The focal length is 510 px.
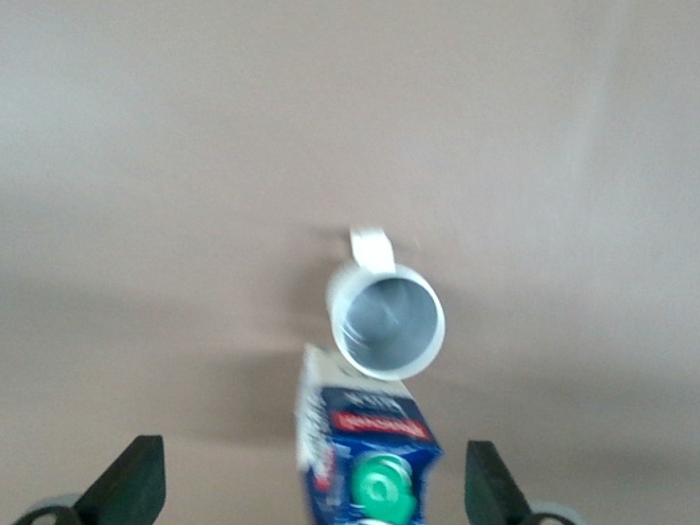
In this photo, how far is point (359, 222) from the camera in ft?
1.540

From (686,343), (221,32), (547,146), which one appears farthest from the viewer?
(686,343)

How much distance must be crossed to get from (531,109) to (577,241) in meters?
0.134

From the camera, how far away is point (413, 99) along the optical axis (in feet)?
1.519

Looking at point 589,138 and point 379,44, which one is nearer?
point 379,44

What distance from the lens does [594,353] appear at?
1.675 feet

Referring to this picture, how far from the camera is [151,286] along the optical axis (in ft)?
1.487

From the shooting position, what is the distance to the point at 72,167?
0.435 m

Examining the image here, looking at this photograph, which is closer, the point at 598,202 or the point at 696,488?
the point at 598,202

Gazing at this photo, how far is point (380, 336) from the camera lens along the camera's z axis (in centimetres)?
47.3

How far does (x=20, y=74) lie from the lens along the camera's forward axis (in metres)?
0.423

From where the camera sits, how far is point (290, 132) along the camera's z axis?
45.4 centimetres

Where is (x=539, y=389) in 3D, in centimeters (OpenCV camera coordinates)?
(18.9, 12.7, 50.8)

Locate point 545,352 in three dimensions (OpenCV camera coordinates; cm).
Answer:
(19.3, 8.9, 50.4)

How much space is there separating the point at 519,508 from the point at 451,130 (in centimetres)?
40.0

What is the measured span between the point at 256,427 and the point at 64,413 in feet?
0.566

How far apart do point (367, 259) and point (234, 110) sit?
174 millimetres

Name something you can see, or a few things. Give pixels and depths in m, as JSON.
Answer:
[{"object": "cup", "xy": [385, 322], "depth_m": 0.475}, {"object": "milk", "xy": [371, 479], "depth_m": 0.290}]
